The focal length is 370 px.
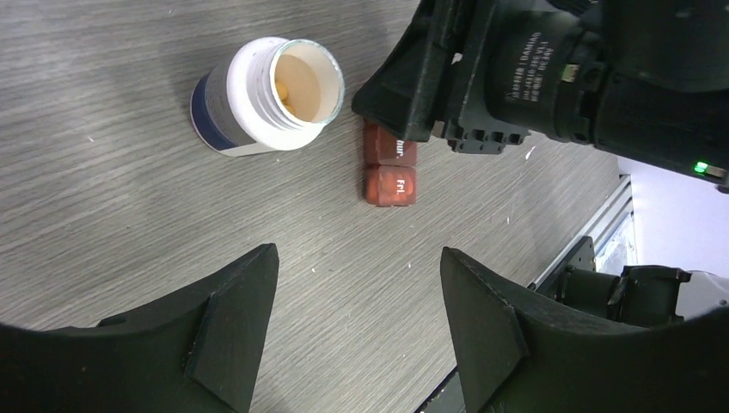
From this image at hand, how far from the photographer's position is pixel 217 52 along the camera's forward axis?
0.687ft

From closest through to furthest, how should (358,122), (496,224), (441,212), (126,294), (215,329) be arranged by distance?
(215,329) < (126,294) < (358,122) < (441,212) < (496,224)

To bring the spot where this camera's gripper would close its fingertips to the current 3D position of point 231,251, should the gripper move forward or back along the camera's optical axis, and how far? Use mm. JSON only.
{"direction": "forward", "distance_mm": 71}

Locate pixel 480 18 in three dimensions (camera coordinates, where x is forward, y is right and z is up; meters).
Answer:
(0.176, 0.055, 0.090)

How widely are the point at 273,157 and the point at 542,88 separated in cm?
15.5

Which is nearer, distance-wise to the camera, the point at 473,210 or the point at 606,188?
the point at 473,210

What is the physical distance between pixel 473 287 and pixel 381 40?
23.4 cm

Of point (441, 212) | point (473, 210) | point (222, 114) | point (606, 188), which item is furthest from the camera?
point (606, 188)

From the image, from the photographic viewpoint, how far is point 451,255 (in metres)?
0.131

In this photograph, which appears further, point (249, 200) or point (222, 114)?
point (249, 200)

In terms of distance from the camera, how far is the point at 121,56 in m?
0.181

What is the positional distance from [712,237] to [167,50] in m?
0.814

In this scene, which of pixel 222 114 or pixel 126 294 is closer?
pixel 222 114

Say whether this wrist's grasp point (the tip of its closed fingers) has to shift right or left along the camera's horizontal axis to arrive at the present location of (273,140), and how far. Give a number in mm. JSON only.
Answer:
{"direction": "left", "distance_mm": 36}

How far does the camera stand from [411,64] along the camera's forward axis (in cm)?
22.0

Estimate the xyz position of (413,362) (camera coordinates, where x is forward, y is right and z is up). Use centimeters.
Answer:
(32.7, 4.4, -13.7)

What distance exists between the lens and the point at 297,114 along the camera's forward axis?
16.1 centimetres

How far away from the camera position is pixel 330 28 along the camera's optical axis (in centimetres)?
25.6

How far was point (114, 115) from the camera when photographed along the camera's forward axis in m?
0.180

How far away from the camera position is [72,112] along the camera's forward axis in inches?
6.69

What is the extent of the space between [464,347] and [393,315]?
0.200 m

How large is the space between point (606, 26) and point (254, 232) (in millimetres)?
198

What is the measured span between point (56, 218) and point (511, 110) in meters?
0.222

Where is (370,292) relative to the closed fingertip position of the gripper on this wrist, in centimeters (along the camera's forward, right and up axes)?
(14.2, 0.8, -4.9)

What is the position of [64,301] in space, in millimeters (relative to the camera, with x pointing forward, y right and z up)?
(172, -140, -44)

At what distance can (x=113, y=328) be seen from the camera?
0.065 meters

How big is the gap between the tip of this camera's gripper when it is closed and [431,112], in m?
0.100
